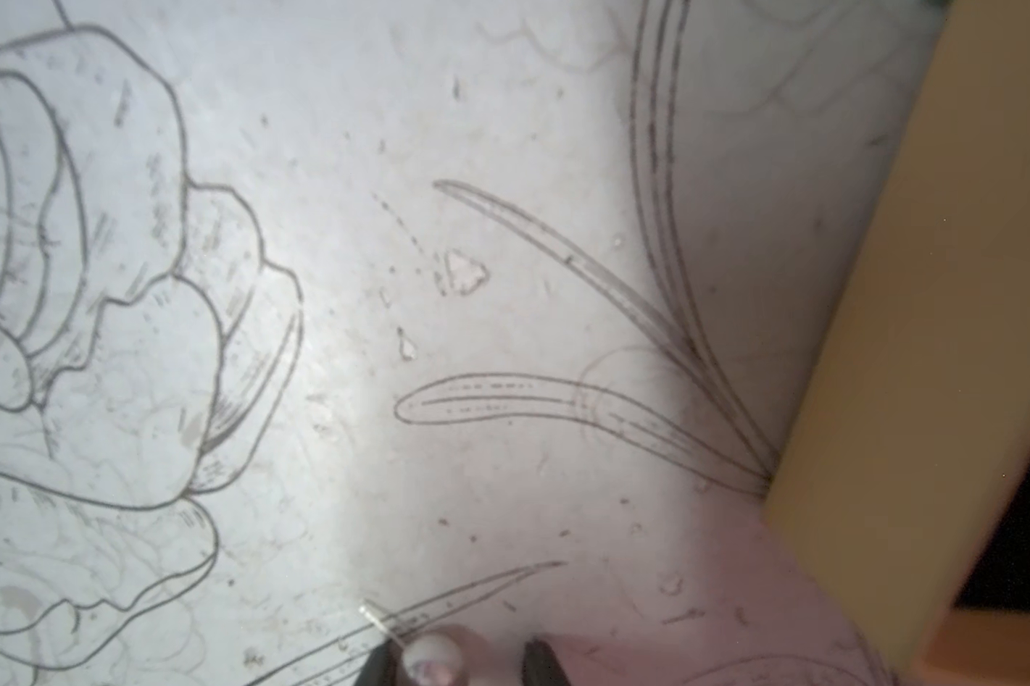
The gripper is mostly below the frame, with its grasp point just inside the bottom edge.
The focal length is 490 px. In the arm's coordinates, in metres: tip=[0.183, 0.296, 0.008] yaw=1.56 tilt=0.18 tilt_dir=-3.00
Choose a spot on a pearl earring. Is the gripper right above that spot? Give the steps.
Pearl earring: at (435, 672)
Where the gripper would land: (461, 675)
Error right in the picture ≈ -0.005 m
Error up in the picture ≈ 0.001 m
Picture right, in the arm's axes = (cos(yaw), sin(yaw)) = (cos(1.56), sin(1.56)) = (0.011, 1.000)
Picture up, in the arm's axes = (-sin(yaw), cos(yaw)) = (-1.000, 0.011)
Move = error right × picture right + error up × picture up = -0.005 × (0.011, 1.000) + 0.001 × (-1.000, 0.011) = (-0.001, -0.005) m
Target = tip + move = (0.183, 0.296) + (-0.001, -0.005) = (0.182, 0.291) m
Length of the move = √((-0.001)² + (-0.005)²) = 0.005 m
Lined up (within 0.02 m)? 0.005 < 0.02, so yes
